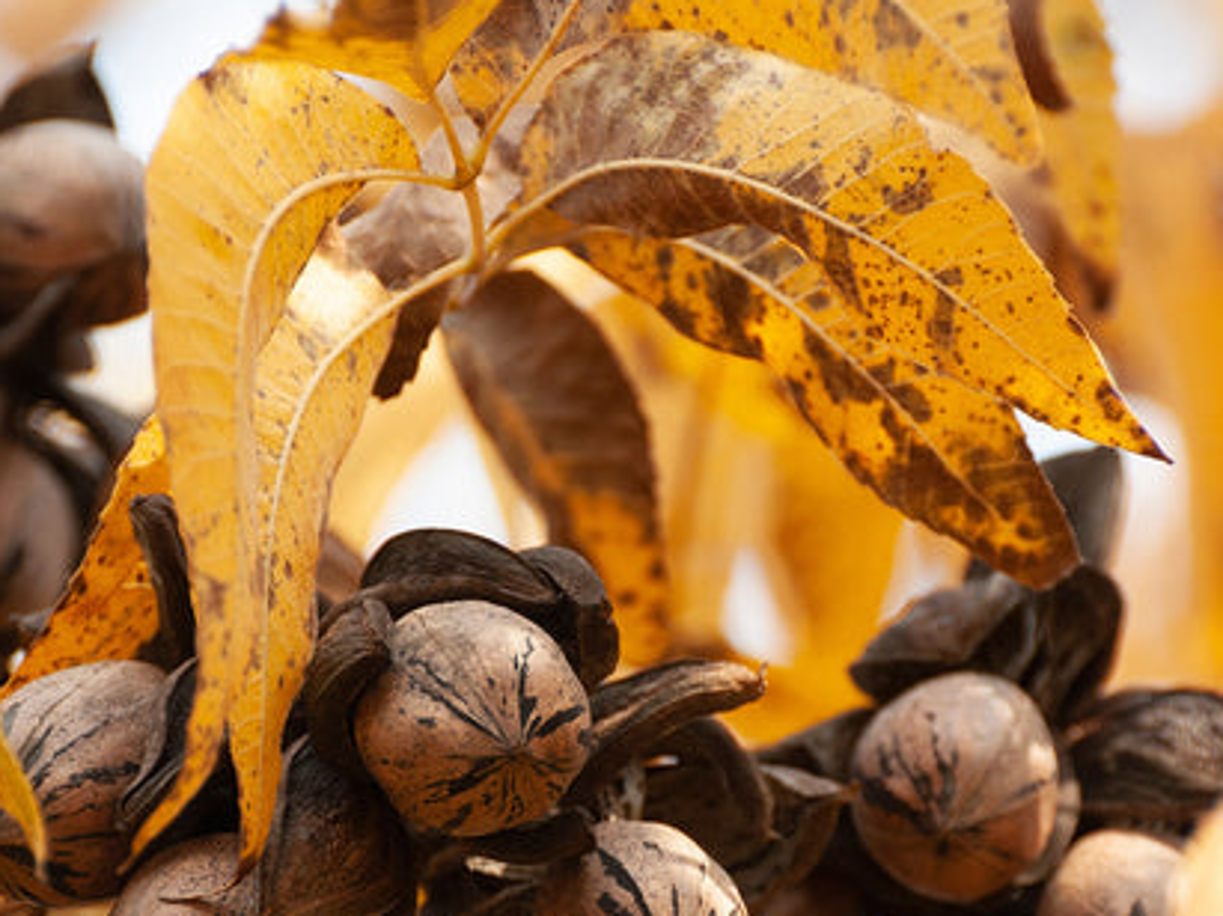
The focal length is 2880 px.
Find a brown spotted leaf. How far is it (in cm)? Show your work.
Location: (257, 379)
Edge pixels: (245, 849), (275, 63)
Size in the image = sqrt((275 - 245)^2 + (849 - 63)^2) = 787 px
Real size ≈ 7.0 cm
Distance from the camera = focal length * real size / size in the image = 2880 * 7.0 / 787 = 25.6 cm
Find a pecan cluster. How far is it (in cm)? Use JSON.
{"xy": [1007, 813], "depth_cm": 30.8}
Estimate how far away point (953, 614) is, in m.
0.33
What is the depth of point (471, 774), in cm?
26.5
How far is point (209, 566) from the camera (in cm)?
24.1
